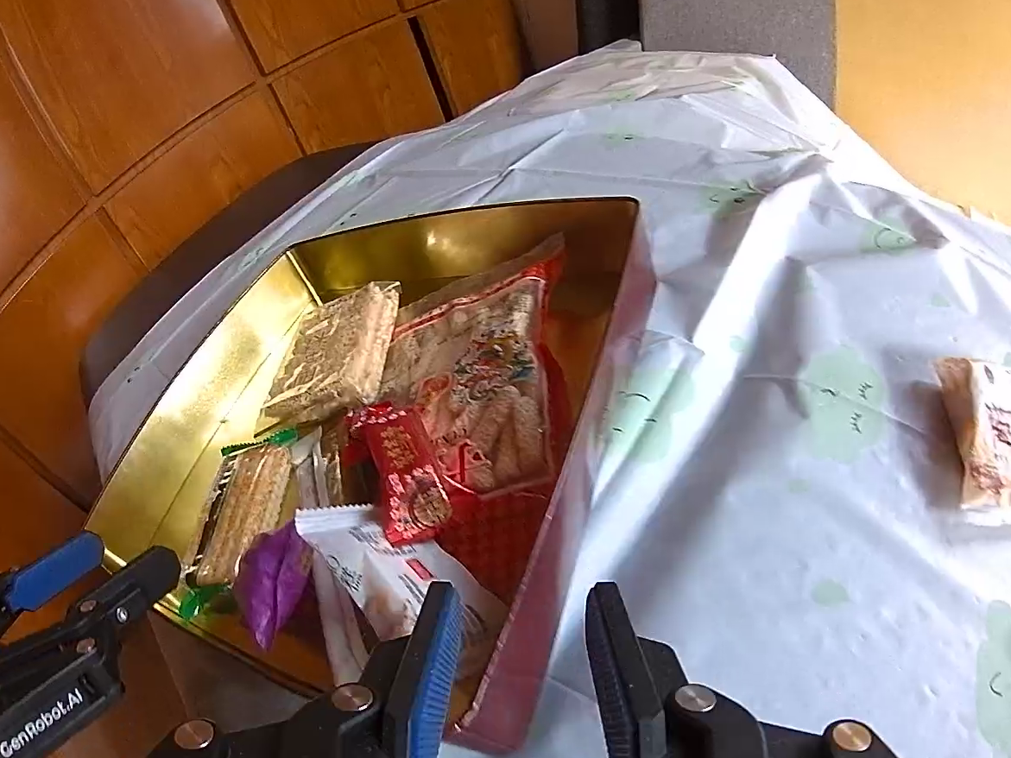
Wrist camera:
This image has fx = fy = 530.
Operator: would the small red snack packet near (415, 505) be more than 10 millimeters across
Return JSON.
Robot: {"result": true}
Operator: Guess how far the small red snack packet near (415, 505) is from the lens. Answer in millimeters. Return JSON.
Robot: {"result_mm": 199}
